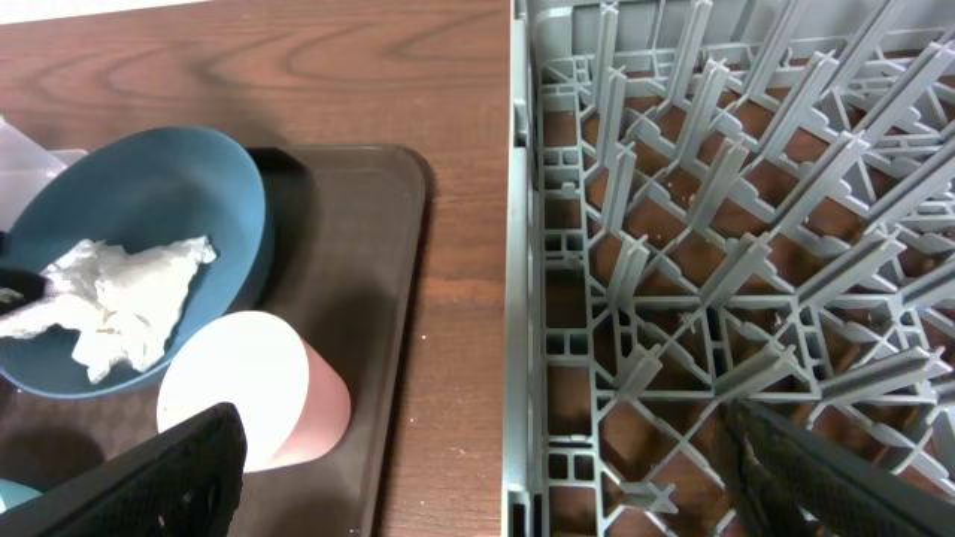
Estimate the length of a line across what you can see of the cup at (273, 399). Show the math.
Real span ~ 10.0 cm
Endpoints: (178, 355), (344, 432)
Span in pixels = sqrt((344 - 178)**2 + (432 - 355)**2) = 183 px
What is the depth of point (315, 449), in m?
0.267
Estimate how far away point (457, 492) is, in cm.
27.4
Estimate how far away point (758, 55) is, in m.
0.324
